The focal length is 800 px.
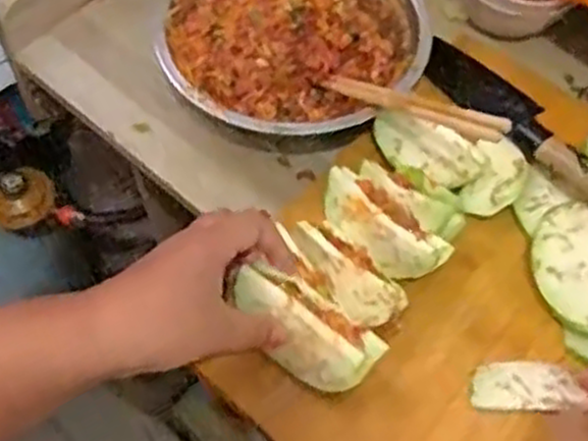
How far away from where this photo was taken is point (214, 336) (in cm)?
47.1

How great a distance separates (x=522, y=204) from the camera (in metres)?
0.571

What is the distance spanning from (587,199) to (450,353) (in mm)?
136

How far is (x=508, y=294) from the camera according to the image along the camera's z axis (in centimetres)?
54.2

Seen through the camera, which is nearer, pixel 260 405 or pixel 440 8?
pixel 260 405

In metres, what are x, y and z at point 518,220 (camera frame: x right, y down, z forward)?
(0.155, -0.001, 0.565)

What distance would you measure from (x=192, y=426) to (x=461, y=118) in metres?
1.082

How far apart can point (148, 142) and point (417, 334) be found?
0.844ft

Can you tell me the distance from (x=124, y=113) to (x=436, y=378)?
1.027 ft

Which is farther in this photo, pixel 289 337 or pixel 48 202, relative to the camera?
pixel 48 202

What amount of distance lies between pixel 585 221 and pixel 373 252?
0.141 metres

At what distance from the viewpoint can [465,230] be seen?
22.29 inches

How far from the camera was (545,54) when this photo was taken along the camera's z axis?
2.195ft

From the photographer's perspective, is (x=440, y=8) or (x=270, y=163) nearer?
(x=270, y=163)

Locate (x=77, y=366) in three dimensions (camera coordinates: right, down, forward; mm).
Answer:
(-116, 77, 435)

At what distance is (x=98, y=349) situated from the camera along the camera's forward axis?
0.438 m

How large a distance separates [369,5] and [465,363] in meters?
0.302

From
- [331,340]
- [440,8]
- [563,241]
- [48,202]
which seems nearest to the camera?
[331,340]

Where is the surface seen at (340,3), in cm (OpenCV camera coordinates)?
(3.7, -17.0, 61.3)

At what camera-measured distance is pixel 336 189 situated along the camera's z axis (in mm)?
542

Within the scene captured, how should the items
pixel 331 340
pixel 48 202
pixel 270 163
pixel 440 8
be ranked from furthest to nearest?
1. pixel 48 202
2. pixel 440 8
3. pixel 270 163
4. pixel 331 340

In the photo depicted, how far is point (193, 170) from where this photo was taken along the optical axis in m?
0.626

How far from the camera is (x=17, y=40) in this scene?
0.657 m
